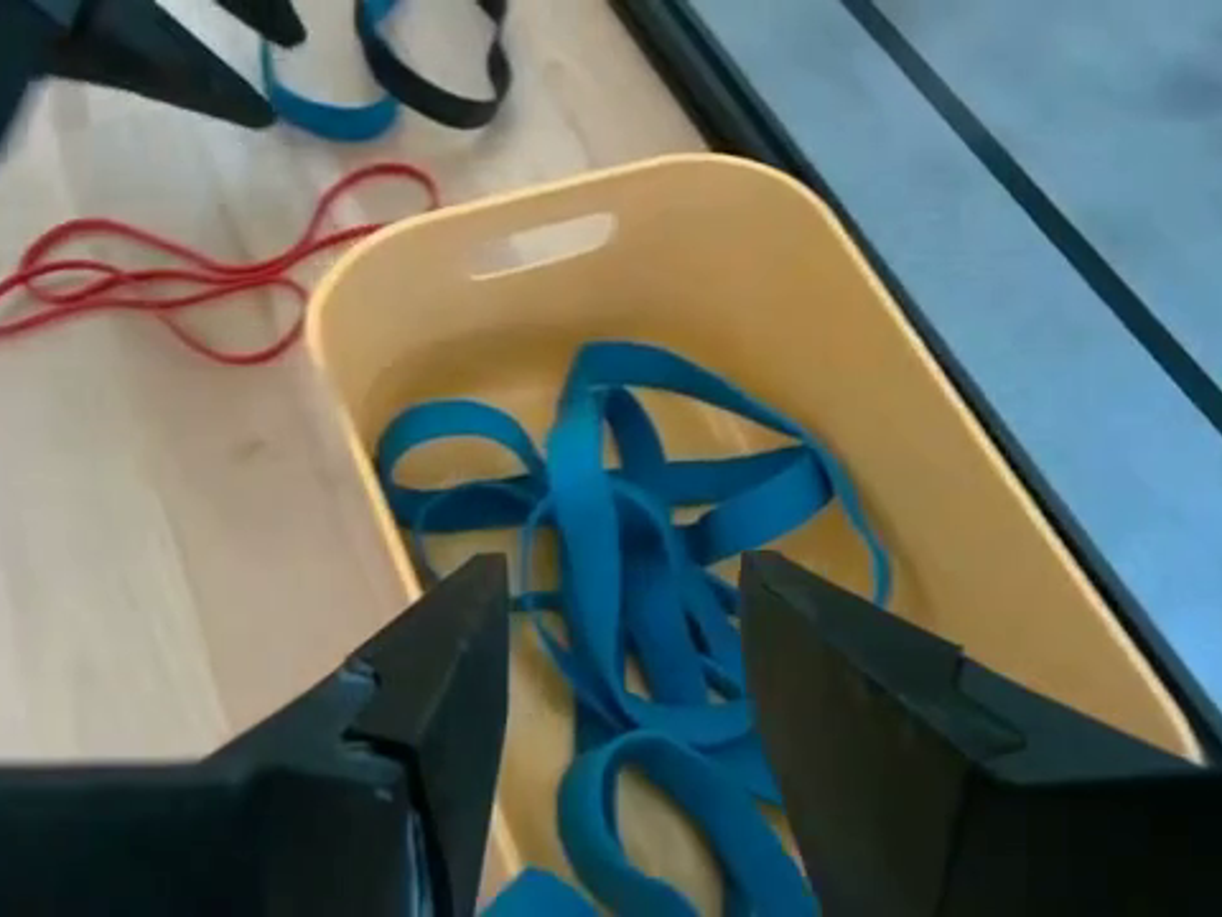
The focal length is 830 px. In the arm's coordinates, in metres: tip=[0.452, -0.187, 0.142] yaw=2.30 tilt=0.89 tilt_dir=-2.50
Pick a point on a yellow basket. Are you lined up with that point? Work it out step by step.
Yellow basket: at (563, 217)
Spot straight below the gripper: (517, 765)
Offset right in the image: about 0.002 m
Offset up in the image: about 0.128 m
Image right, in the arm's axes = (cos(yaw), sin(yaw)) = (cos(2.30), sin(2.30)) = (-0.666, 0.746)
Image up, in the arm's axes = (-sin(yaw), cos(yaw)) = (-0.746, -0.666)
Move = offset right * image right + offset up * image up = 0.002 * (-0.666, 0.746) + 0.128 * (-0.746, -0.666) = (-0.097, -0.084) m
Target = tip + move = (0.452, -0.187) + (-0.097, -0.084) = (0.355, -0.271) m
Distance to move = sqrt((-0.097)^2 + (-0.084)^2) = 0.128 m
Lined up (within 0.02 m)? 0.128 >= 0.02, so no
